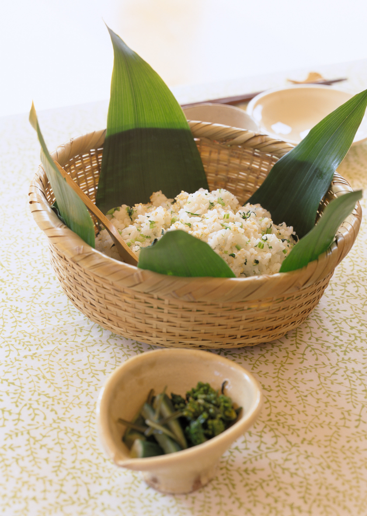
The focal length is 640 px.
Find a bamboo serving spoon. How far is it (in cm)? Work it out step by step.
Position in the image: (101, 220)
Edge pixels: (55, 161), (136, 264)
Span in pixels = √((136 - 55)² + (264 - 161)²) = 131 px
Physical span ≈ 11.1 cm
Distance from the camera = focal length · physical span / span in pixels = 640 · 11.1 / 131 = 54.2 cm
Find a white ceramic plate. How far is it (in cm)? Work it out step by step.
Position in the image: (221, 115)
Edge pixels: (184, 109), (256, 124)
Span in pixels = √((256 - 184)² + (124 - 109)²) = 74 px
Physical span ≈ 8.8 cm
Distance from the camera = focal length · physical span / span in pixels = 640 · 8.8 / 74 = 76.1 cm
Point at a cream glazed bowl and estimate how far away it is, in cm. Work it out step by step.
Position in the image: (177, 383)
Edge pixels: (101, 441), (256, 381)
Span in pixels = √((256 - 101)² + (441 - 381)²) = 166 px
Physical span ≈ 10.8 cm
Distance from the camera = focal length · physical span / span in pixels = 640 · 10.8 / 166 = 41.6 cm
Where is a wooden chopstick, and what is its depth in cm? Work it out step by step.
Position in the image: (250, 95)
Edge pixels: (182, 107), (345, 79)
Span in pixels = √((345 - 182)² + (107 - 79)²) = 165 px
Physical span ≈ 22.5 cm
Distance from the camera = focal length · physical span / span in pixels = 640 · 22.5 / 165 = 87.3 cm
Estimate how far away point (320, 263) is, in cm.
45.8
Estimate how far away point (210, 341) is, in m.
0.481
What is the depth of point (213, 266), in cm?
44.7
